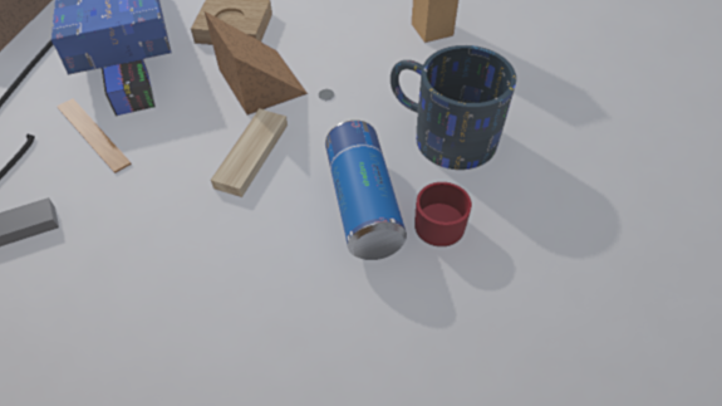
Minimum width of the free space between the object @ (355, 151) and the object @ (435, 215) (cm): 1.4
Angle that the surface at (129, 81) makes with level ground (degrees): 1
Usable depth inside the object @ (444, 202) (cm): 2.8
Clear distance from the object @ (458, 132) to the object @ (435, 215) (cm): 4.8
